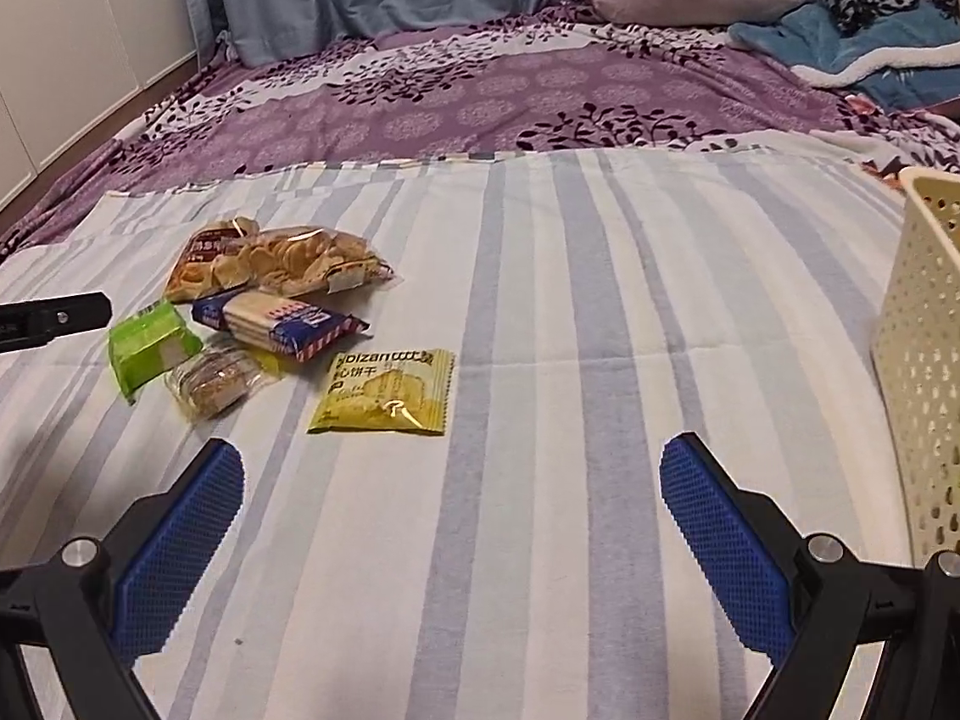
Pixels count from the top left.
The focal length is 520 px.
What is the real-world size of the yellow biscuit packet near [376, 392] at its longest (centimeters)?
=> 6.5 cm.
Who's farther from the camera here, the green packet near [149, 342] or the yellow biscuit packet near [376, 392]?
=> The green packet.
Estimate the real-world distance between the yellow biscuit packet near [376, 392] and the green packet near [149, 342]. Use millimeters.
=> 178 mm.
